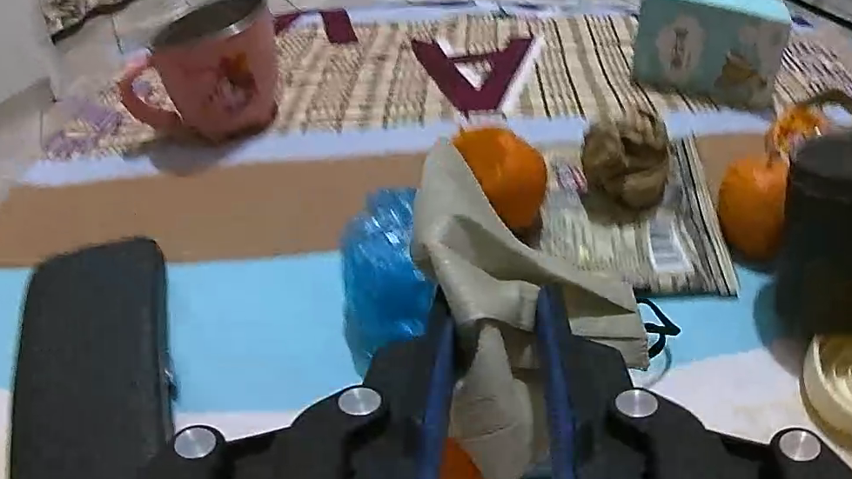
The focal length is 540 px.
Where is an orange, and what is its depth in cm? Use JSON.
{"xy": [501, 169], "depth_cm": 23.0}
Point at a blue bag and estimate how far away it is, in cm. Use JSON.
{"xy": [379, 277], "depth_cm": 18.4}
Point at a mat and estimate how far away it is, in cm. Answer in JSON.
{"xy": [253, 312], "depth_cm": 21.2}
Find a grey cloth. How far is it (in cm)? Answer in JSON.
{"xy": [497, 260], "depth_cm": 11.9}
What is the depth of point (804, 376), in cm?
18.7
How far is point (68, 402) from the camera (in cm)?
14.7
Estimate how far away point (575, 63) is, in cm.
39.3
